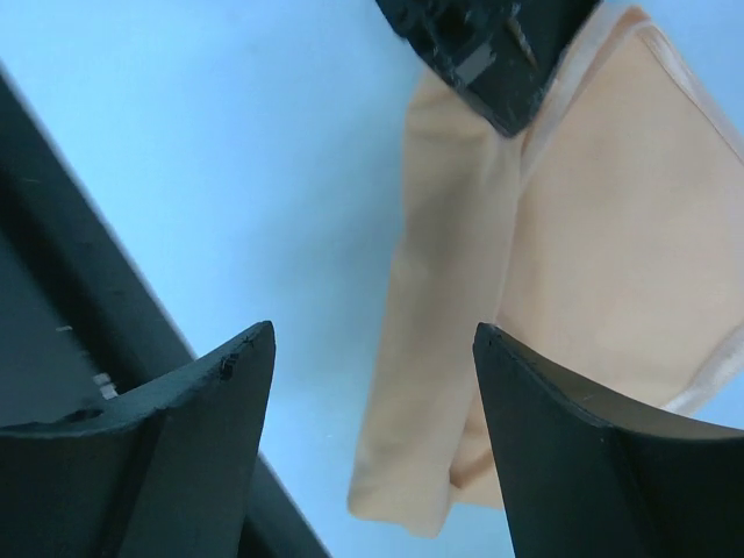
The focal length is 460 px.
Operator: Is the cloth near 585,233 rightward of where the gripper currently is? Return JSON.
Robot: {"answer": true}
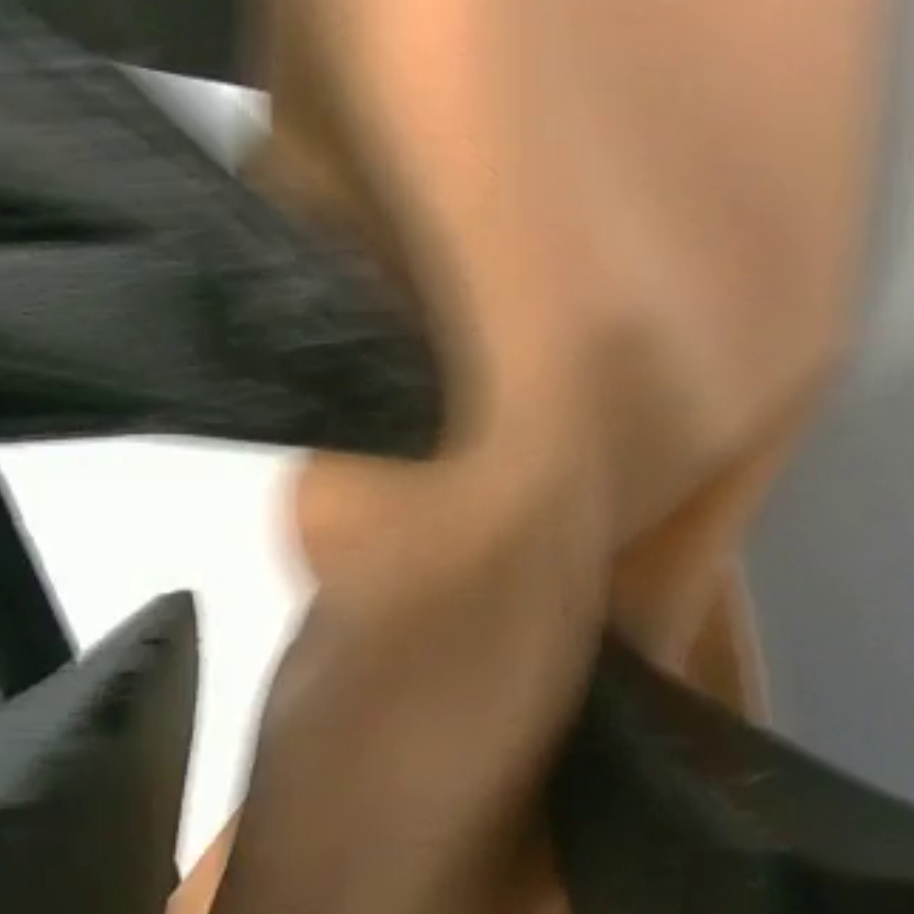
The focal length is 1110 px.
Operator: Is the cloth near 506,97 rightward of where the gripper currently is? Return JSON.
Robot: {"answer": true}
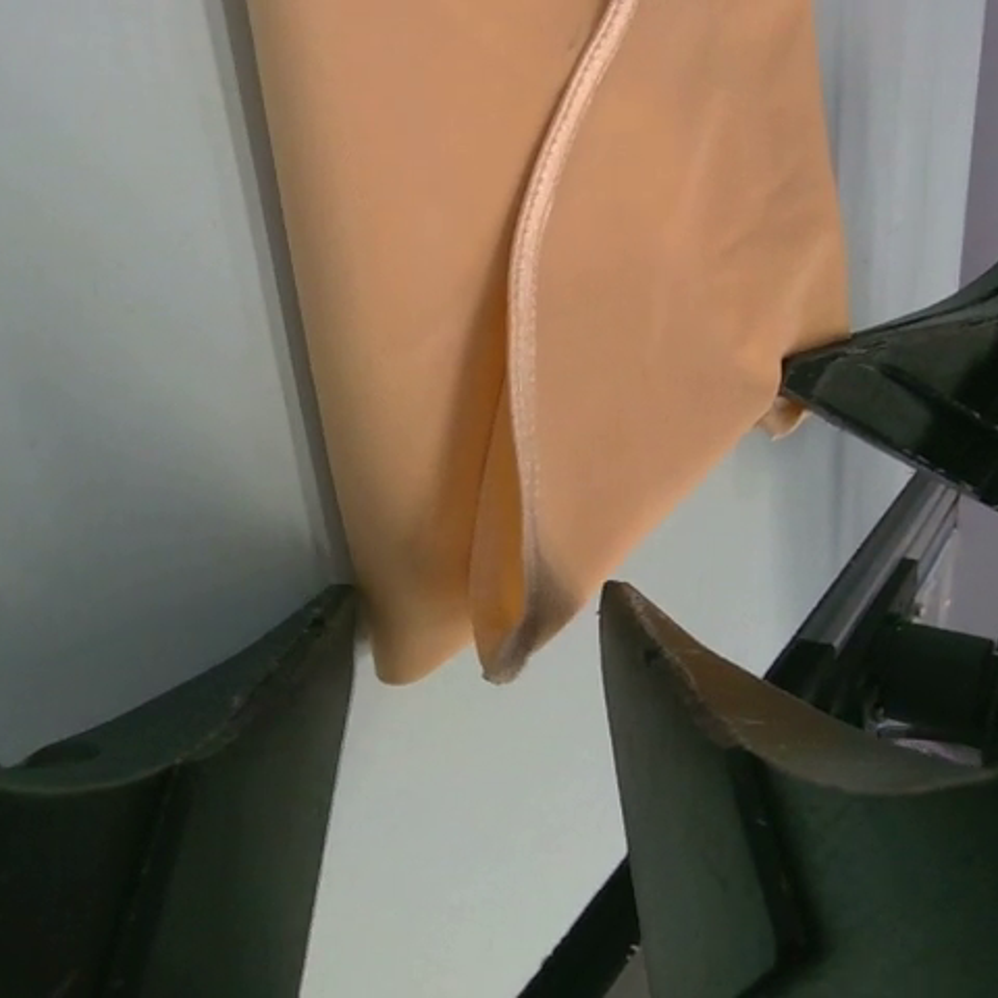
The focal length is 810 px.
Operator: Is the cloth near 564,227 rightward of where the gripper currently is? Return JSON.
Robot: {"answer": true}
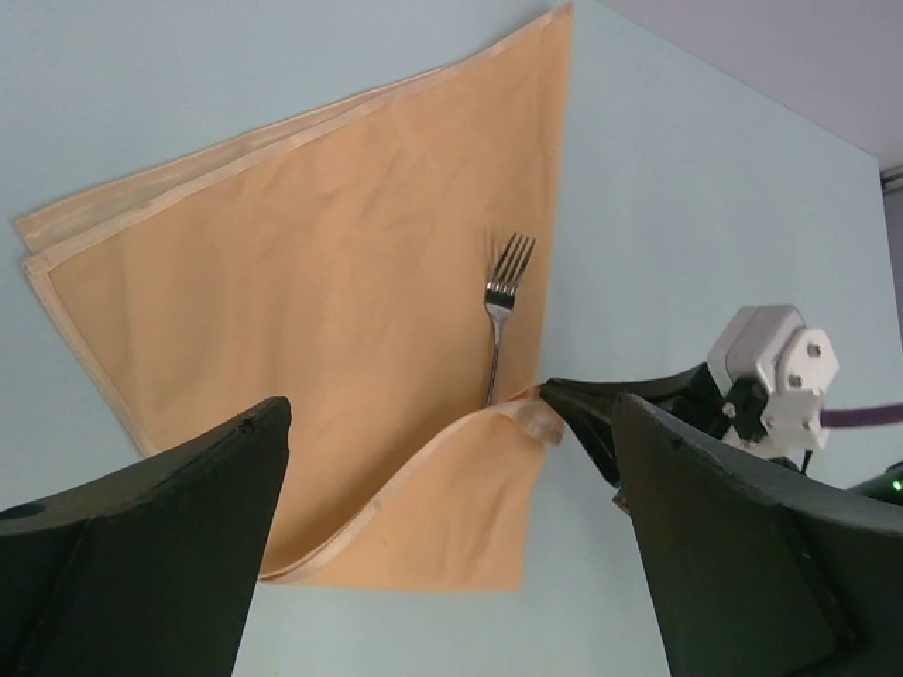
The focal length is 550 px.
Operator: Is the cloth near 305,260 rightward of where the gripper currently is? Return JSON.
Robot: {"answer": false}
